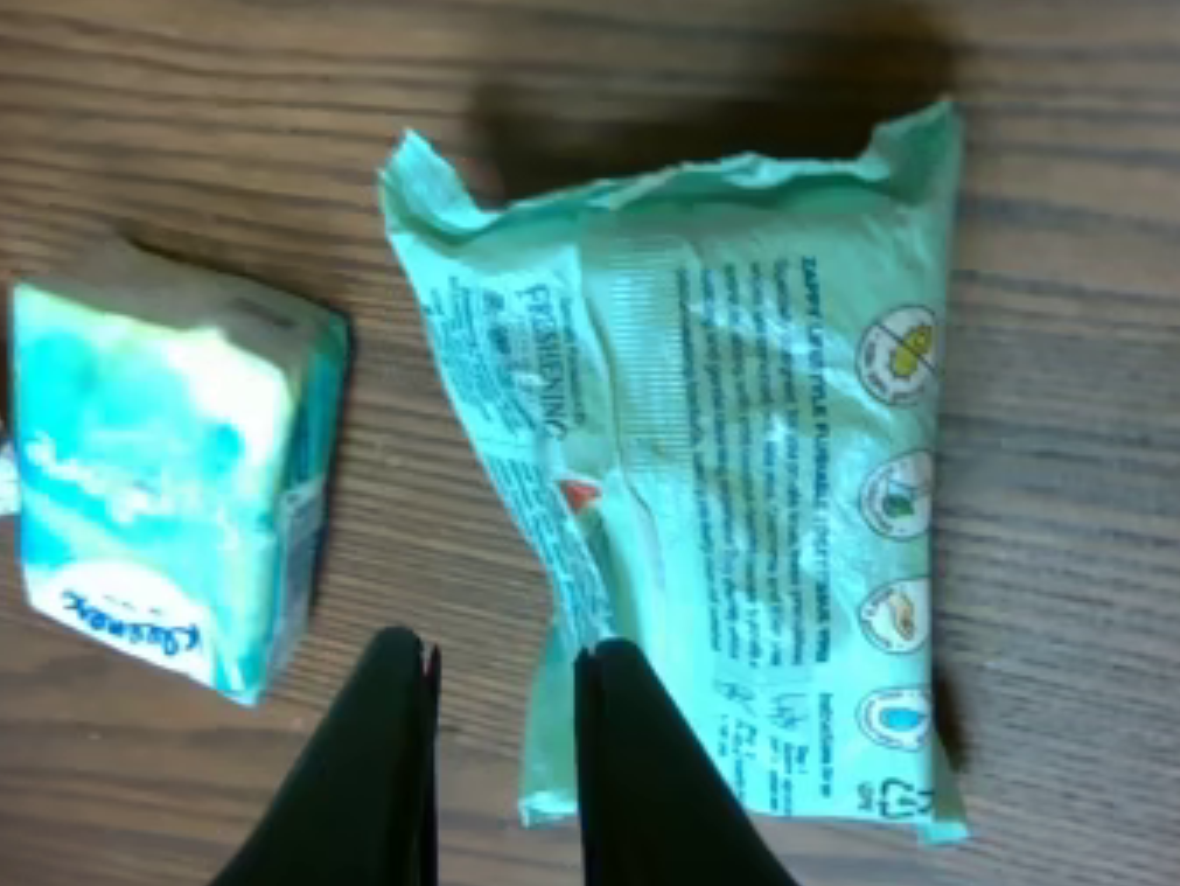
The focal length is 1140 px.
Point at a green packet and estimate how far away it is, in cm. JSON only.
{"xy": [681, 316], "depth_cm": 14.0}
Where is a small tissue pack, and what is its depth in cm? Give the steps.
Position in the image: (183, 358)
Edge pixels: (19, 447), (321, 493)
Span in the image = √((321 − 19)² + (493 − 447)²) = 305 px
Real span ≈ 5.4 cm
Depth = focal length × real span ÷ span in the image = 1140 × 5.4 ÷ 305 = 20.2 cm
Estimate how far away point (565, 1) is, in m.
0.166
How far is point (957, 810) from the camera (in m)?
0.178
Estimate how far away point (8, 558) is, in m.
0.259
